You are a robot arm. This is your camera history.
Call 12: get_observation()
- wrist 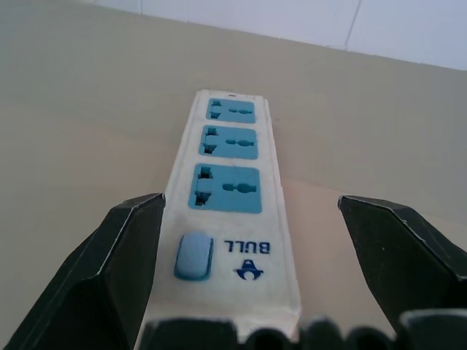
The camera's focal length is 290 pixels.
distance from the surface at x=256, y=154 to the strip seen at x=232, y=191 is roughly 35 millimetres
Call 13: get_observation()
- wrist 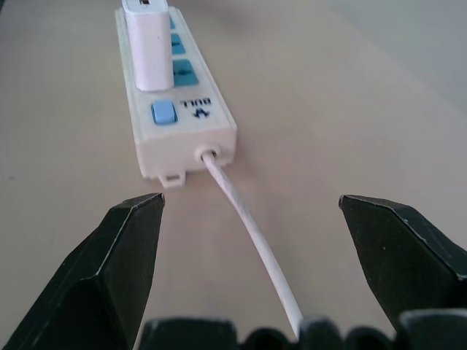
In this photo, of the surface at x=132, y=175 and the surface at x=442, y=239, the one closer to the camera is the surface at x=442, y=239.
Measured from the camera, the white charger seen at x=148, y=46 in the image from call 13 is 157 millimetres away.
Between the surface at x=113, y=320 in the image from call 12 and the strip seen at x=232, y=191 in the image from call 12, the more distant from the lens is the strip seen at x=232, y=191 in the image from call 12.
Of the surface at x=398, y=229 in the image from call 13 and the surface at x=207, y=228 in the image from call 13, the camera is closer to the surface at x=398, y=229 in the image from call 13.
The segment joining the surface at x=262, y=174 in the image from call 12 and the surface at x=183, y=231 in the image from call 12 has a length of 57 millimetres.
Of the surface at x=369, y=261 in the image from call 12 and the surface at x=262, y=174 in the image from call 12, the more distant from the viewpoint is the surface at x=262, y=174 in the image from call 12.
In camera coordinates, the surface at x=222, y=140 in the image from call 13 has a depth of 171 millimetres.
